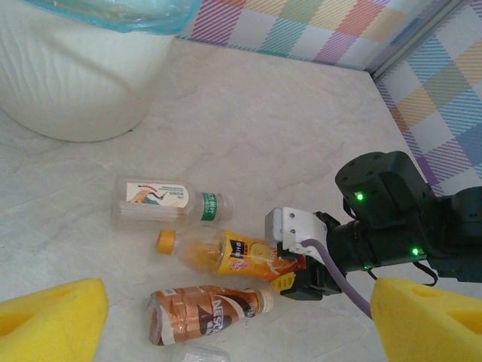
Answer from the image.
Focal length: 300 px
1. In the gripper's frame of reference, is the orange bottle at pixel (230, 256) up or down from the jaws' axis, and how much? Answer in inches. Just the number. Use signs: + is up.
-7
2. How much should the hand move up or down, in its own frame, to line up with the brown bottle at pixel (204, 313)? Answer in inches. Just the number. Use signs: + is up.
-8
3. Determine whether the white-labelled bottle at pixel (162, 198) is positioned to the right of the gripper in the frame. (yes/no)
No.
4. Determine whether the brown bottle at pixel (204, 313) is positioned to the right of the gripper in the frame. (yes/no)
No.
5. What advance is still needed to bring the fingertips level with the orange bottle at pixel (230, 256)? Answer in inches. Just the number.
9
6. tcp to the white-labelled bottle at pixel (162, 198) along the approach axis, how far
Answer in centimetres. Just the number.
26
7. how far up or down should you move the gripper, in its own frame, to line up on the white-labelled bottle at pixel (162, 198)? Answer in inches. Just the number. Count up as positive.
-4
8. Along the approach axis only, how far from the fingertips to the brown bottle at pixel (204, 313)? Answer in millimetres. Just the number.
163
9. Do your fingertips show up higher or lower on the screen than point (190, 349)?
Higher.
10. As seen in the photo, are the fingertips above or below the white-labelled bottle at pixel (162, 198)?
Below.
